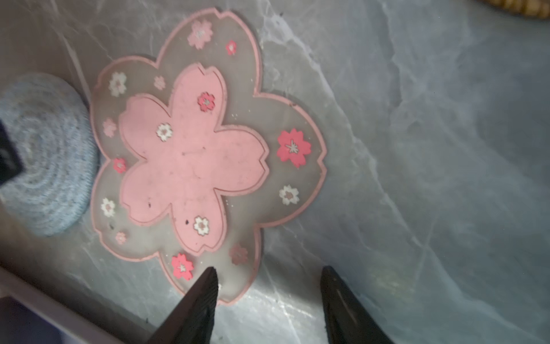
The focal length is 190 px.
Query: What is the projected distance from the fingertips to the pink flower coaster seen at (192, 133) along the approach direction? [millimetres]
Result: ~48 millimetres.
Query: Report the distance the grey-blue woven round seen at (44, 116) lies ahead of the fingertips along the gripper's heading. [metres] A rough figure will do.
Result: ~0.08 metres.
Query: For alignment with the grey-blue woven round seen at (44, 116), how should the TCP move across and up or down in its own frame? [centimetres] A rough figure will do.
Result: Left by 16 centimetres / up by 6 centimetres.
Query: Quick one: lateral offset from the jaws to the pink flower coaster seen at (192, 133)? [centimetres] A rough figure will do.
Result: Left by 4 centimetres.
